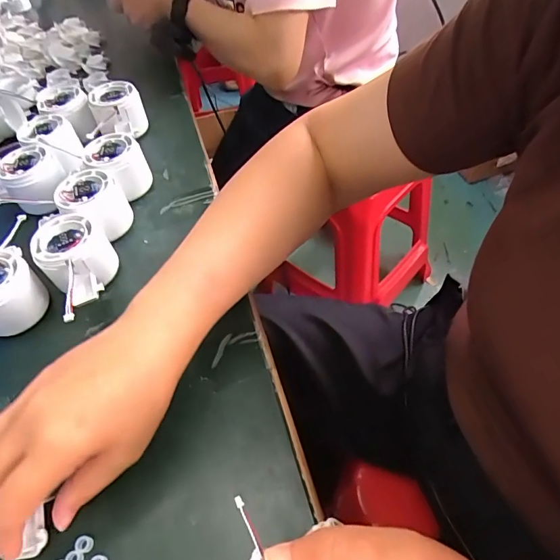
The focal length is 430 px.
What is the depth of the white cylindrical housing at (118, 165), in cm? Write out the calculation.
Opposite edges: (92, 140), (150, 189)
Physical span ~ 7.9 cm
Span in the image = sqrt((150 - 92)**2 + (189 - 140)**2) = 76 px
Depth = focal length * physical span / span in the image = 430 * 7.9 / 76 = 44.7 cm
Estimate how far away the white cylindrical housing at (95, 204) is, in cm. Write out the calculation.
Opposite edges: (59, 184), (132, 226)
Physical span ~ 8.1 cm
Span in the image = sqrt((132 - 59)**2 + (226 - 184)**2) = 84 px
Depth = focal length * physical span / span in the image = 430 * 8.1 / 84 = 41.5 cm
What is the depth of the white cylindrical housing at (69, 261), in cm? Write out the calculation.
Opposite edges: (51, 215), (94, 300)
Physical span ~ 8.3 cm
Span in the image = sqrt((94 - 51)**2 + (300 - 215)**2) = 95 px
Depth = focal length * physical span / span in the image = 430 * 8.3 / 95 = 37.6 cm
